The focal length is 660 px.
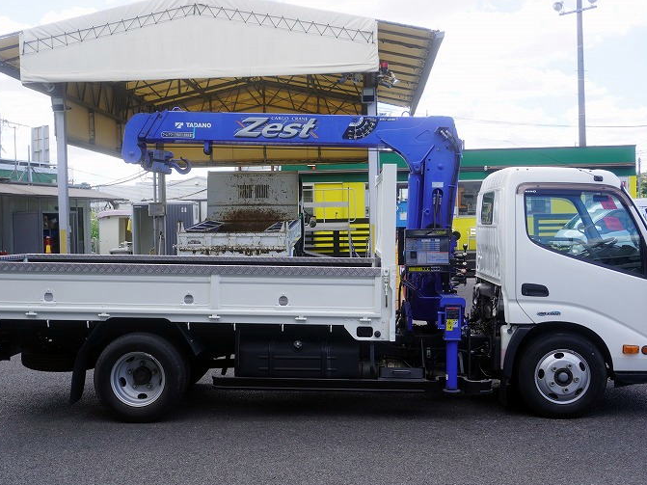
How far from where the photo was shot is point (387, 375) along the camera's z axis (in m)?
6.08

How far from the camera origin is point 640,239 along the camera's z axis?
6019 mm

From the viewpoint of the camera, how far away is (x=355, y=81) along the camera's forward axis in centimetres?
1379

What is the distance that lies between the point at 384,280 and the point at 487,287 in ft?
4.57

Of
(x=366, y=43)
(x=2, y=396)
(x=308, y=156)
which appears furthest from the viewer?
(x=308, y=156)

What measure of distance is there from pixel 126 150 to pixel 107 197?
13964 millimetres

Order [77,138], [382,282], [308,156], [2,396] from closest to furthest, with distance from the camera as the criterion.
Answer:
1. [382,282]
2. [2,396]
3. [77,138]
4. [308,156]

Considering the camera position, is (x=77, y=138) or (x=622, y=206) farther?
(x=77, y=138)

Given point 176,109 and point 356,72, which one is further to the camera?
point 356,72

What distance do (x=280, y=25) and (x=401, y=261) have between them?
7.32m

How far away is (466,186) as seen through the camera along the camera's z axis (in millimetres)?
18703

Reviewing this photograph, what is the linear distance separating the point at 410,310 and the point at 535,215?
1489 millimetres

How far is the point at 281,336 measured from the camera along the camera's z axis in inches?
241

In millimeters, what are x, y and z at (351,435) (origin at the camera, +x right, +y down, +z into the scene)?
(241, 1664, 5676)

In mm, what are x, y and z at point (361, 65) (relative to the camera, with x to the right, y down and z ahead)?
(693, -3276, 12192)

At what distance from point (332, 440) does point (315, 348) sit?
0.87 metres

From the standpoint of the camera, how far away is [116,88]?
1658 cm

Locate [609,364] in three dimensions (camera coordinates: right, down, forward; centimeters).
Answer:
(261, 112, 606)

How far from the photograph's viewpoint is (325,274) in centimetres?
577

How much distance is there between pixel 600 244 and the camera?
6.07 meters

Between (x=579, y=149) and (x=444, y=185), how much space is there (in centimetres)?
1457

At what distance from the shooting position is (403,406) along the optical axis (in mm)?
6617

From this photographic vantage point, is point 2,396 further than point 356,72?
No
